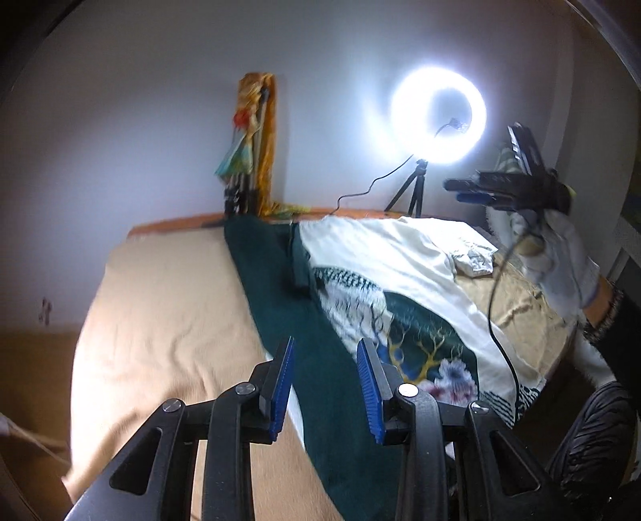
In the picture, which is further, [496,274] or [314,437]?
[496,274]

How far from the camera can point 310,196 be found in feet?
1.992

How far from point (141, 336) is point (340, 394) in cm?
25.1

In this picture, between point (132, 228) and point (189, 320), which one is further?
point (132, 228)

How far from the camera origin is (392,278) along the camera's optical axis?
433mm

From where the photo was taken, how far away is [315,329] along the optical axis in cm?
30.2

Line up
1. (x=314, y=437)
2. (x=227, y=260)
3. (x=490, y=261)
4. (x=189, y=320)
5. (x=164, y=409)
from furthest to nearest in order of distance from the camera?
(x=490, y=261)
(x=227, y=260)
(x=189, y=320)
(x=314, y=437)
(x=164, y=409)

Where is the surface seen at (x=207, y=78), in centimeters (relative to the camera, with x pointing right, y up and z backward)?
(-22.9, 38.9, -32.9)

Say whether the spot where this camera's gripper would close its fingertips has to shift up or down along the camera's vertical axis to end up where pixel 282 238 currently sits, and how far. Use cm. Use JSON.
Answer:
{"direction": "up", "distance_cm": 10.8}

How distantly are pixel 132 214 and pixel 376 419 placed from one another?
61.3 cm

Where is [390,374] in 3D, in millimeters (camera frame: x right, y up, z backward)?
(26, -38, -90)

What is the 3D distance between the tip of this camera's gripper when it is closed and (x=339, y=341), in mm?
173

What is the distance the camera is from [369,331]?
324 mm

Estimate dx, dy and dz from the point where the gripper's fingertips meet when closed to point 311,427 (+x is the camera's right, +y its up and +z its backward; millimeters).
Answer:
(-12, -110, -77)

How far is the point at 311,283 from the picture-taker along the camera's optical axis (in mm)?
369

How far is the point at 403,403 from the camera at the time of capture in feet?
0.231

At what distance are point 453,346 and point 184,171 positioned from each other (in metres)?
0.600

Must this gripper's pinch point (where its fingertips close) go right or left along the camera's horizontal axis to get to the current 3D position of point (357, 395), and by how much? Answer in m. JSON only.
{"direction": "right", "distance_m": 0.036}

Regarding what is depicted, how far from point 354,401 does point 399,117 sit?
59.8cm

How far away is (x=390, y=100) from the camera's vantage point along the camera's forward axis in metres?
0.494

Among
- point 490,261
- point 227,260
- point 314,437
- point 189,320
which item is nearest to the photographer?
point 314,437

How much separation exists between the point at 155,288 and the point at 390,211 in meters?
0.654

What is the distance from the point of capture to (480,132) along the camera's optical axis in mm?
488

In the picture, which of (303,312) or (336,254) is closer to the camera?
(303,312)

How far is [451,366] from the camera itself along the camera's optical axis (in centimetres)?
28.3

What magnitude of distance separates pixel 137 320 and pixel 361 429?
0.302 meters

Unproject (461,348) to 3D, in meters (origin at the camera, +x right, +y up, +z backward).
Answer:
(0.198, -0.103, -0.308)
